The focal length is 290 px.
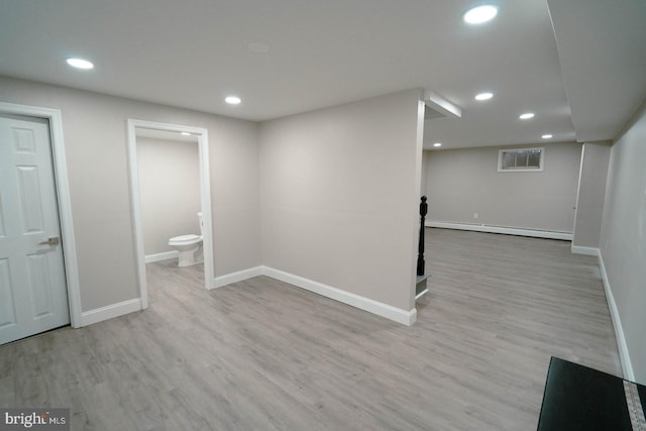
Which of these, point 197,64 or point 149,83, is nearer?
point 197,64

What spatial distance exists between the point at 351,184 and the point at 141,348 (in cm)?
264

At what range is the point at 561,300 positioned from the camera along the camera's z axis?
3.69m

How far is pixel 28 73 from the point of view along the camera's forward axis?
7.89 ft

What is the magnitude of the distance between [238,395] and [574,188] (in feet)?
28.0

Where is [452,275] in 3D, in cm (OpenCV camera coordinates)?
(210, 96, 467)

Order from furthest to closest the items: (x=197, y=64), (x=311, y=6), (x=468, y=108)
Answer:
(x=468, y=108)
(x=197, y=64)
(x=311, y=6)

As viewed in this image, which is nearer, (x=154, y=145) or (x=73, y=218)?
(x=73, y=218)

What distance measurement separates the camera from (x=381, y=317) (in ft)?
10.5

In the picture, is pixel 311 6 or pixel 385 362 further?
pixel 385 362

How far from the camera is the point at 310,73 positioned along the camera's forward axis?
2.43m

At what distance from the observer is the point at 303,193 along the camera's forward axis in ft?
13.0

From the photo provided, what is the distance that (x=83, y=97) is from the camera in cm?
286

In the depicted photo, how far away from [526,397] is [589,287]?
3.23 meters

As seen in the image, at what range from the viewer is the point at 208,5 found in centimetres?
148

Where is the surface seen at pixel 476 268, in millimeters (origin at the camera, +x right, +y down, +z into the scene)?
(2672, 929, 5004)

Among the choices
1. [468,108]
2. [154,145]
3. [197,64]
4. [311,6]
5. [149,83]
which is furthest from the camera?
[154,145]

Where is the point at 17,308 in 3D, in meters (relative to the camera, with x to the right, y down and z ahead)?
(-2.84, 0.87, 2.69)

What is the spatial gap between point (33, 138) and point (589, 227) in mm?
8781

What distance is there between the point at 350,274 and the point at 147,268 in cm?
361

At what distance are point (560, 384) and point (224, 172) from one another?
3961 millimetres

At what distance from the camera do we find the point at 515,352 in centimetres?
254

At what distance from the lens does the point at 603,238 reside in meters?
5.15
